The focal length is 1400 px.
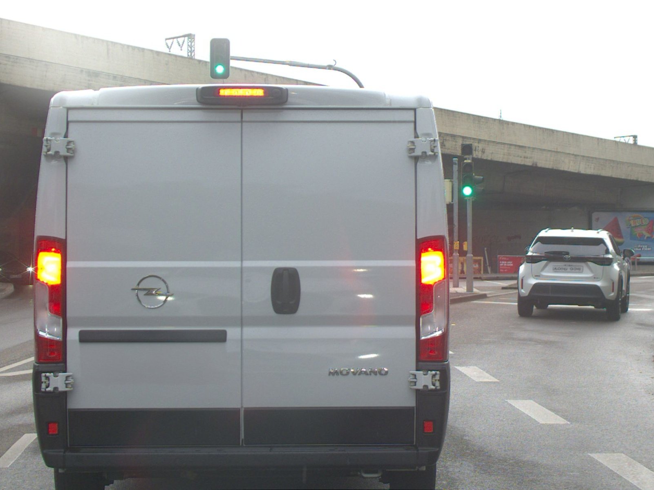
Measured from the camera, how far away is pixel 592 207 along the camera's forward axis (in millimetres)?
72020

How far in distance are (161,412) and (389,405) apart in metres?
1.09

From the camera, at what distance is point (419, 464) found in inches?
260

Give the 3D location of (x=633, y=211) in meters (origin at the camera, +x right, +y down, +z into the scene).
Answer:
(15.73, -1.71, 71.80)

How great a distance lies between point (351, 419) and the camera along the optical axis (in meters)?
6.65

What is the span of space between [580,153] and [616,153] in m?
3.41

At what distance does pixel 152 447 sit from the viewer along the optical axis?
21.6 feet

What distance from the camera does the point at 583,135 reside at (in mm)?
62736

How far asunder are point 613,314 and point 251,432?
19.4 meters

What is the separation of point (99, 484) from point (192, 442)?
0.66 m

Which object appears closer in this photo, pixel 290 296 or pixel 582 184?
pixel 290 296

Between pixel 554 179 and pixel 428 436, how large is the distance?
60.6 m

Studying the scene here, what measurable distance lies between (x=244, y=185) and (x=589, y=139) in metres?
58.0

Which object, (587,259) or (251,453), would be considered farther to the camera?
(587,259)

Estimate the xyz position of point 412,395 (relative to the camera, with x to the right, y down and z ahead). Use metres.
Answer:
(0.41, 0.71, 6.68)

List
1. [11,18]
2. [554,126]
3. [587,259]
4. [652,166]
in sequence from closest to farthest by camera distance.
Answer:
[587,259] < [11,18] < [554,126] < [652,166]

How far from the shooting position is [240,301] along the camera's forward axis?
670cm

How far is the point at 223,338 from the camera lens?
6.71 meters

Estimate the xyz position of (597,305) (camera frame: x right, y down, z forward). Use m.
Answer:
(4.72, 1.05, 24.49)

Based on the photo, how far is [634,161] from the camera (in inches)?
2620

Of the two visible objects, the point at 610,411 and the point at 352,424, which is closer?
the point at 352,424

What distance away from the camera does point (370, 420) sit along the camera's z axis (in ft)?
21.9

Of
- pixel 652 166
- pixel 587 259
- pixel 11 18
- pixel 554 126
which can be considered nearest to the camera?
pixel 587 259
